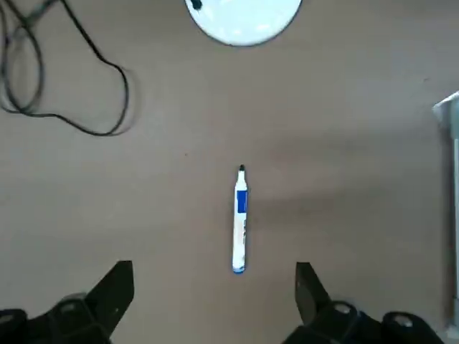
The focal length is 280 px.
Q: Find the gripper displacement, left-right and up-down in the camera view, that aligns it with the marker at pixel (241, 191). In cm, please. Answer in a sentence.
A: The end effector points straight at the marker at pixel (241, 191) after shifting 1.8 cm right and 0.8 cm up.
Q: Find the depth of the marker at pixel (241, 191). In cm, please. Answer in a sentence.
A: The marker at pixel (241, 191) lies at roughly 34.1 cm from the camera.
